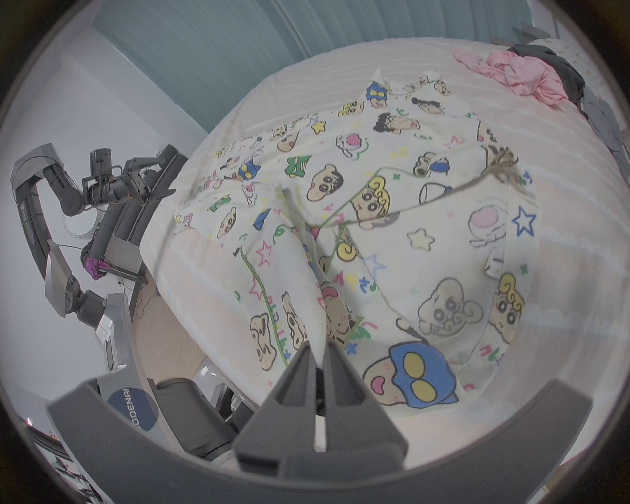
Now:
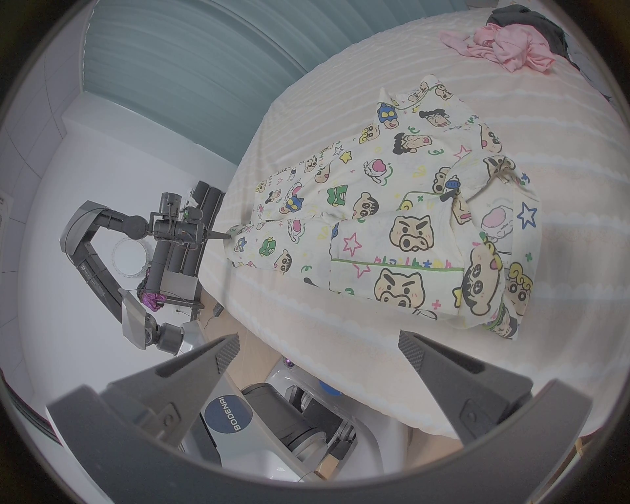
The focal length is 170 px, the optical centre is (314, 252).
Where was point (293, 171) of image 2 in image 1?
[259, 139]
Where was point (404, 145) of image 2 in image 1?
[388, 125]
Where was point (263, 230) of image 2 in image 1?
[209, 198]
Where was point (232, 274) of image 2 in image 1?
[167, 245]
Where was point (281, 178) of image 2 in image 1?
[244, 145]
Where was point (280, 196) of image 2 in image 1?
[237, 162]
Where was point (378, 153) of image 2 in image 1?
[356, 128]
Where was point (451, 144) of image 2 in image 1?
[442, 133]
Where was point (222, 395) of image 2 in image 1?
[128, 387]
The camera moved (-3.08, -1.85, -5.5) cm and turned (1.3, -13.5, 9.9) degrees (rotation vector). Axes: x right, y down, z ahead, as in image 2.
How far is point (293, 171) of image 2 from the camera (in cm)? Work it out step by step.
In image 1: (259, 139)
Lens distortion: too large to triangulate
Estimated depth: about 41.5 cm
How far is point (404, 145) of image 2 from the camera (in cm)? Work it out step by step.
In image 1: (388, 125)
Lens distortion: too large to triangulate
Estimated depth: about 21.7 cm
